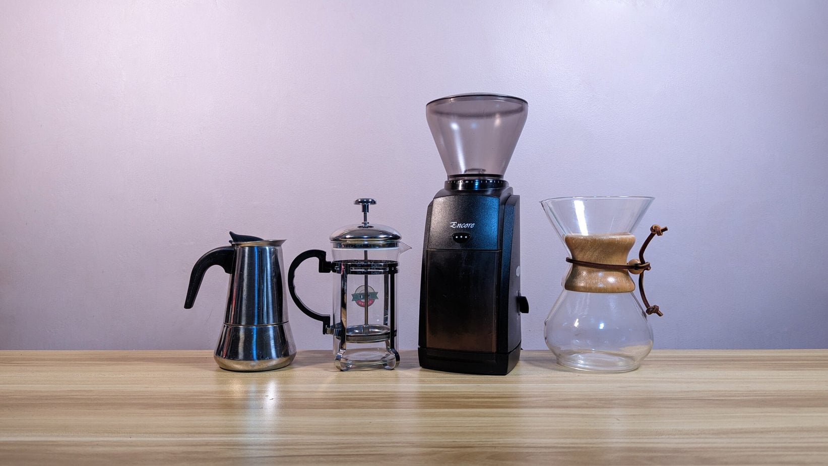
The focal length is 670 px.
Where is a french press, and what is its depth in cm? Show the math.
Location: (359, 293)
Opposite edges: (357, 200), (360, 365)
Size in the image = sqrt((360 - 357)**2 + (365 - 200)**2) = 165 px
True size ~ 21.4 cm
Depth = focal length * true size / size in the image = 670 * 21.4 / 165 = 86.9 cm
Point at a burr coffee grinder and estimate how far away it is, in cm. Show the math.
Location: (472, 238)
Opposite edges: (468, 372), (478, 94)
Size in the image = sqrt((478 - 468)**2 + (372 - 94)**2) = 278 px
True size ~ 34.5 cm
Depth = focal length * true size / size in the image = 670 * 34.5 / 278 = 83.1 cm
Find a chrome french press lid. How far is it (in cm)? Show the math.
Location: (365, 232)
Opposite edges: (331, 234), (398, 232)
Size in the image = sqrt((398 - 331)**2 + (234 - 232)**2) = 67 px
True size ~ 8.4 cm
Depth = focal length * true size / size in the image = 670 * 8.4 / 67 = 84.0 cm
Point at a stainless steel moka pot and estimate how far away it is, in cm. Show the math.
Location: (250, 304)
Opposite edges: (239, 235), (260, 369)
Size in the image = sqrt((260 - 239)**2 + (369 - 235)**2) = 136 px
True size ~ 17.3 cm
Depth = focal length * true size / size in the image = 670 * 17.3 / 136 = 85.2 cm
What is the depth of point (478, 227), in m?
0.823
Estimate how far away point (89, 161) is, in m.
1.208
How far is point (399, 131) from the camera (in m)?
1.197
